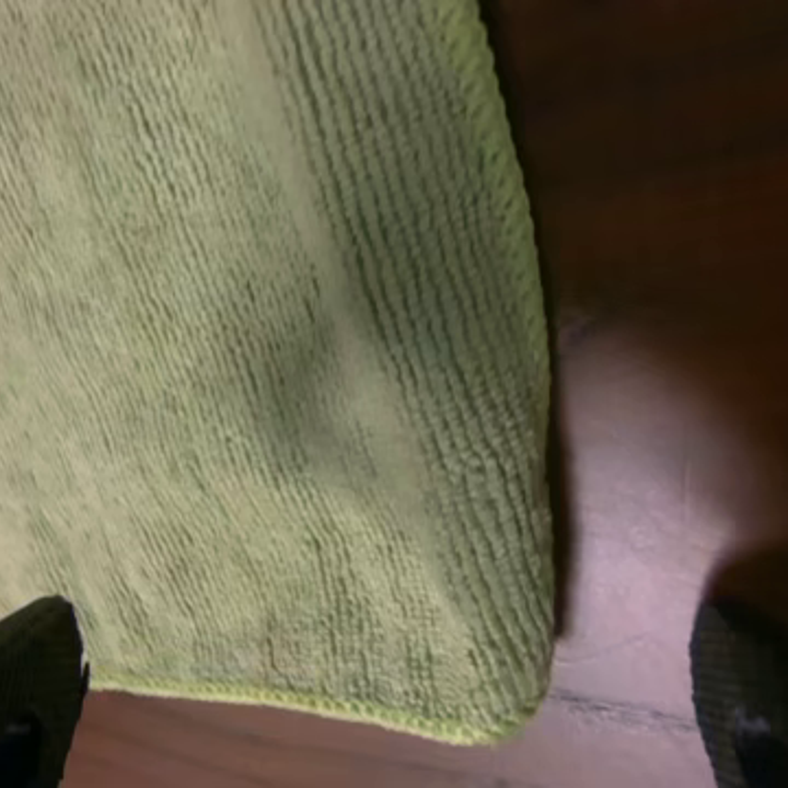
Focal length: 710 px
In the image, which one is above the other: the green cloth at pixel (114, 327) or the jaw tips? the green cloth at pixel (114, 327)
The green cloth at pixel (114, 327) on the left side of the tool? yep
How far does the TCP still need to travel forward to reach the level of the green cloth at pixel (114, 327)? around 42 millimetres
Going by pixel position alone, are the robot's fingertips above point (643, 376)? nope
